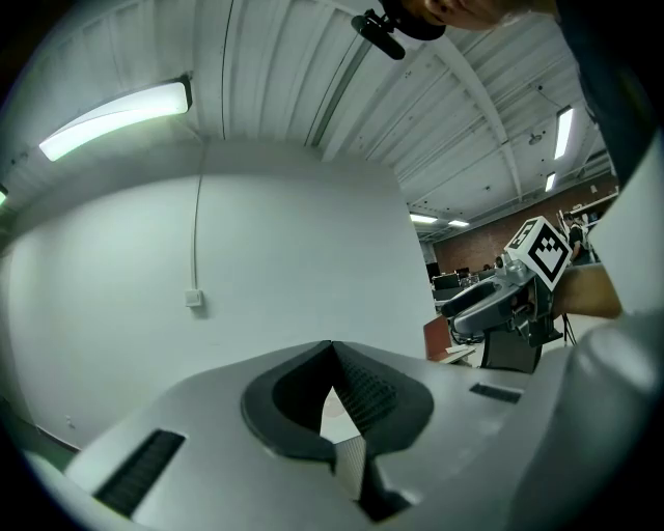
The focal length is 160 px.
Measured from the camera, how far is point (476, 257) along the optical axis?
4095mm

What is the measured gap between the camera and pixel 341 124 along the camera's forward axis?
100.4cm

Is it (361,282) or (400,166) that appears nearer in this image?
(361,282)

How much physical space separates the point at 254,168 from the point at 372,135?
3.975 ft

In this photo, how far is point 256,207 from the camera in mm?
970

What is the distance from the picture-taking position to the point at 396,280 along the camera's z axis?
1.370 meters

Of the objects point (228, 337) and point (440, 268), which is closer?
point (228, 337)

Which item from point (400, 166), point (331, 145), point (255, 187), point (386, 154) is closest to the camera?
point (255, 187)

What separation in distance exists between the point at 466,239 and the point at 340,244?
5447 mm

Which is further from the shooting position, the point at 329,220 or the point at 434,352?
the point at 434,352

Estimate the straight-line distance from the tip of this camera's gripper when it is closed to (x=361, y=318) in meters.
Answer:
1.090

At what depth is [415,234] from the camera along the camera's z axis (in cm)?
167.3

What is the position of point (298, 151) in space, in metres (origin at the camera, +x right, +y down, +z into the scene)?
(-0.317, -1.042, 1.235)

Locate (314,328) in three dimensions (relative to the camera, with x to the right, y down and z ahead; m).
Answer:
(-0.116, 0.405, 0.963)

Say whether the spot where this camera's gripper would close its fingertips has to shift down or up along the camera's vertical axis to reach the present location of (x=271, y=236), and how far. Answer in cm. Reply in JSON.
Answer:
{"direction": "up", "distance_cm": 24.0}

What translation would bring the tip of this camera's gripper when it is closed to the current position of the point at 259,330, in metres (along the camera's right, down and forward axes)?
(-0.430, 0.324, 0.713)

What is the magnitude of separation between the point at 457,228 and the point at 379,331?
524.2 cm

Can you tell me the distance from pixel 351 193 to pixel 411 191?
1.758m

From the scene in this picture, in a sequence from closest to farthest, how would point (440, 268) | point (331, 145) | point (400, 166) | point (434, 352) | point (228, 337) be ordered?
point (228, 337) < point (331, 145) < point (434, 352) < point (400, 166) < point (440, 268)

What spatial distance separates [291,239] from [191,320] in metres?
0.786

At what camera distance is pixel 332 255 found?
1138 millimetres

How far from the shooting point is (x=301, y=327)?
929mm

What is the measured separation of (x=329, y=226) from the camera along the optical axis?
118.4 centimetres

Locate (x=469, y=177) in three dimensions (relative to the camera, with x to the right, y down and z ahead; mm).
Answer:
(2482, -1596, 2087)

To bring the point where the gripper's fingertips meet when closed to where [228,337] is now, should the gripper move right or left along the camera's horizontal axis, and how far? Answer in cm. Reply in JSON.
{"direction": "left", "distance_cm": 59.0}

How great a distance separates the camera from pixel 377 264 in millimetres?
1303

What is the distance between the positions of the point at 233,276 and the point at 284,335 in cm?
46.2
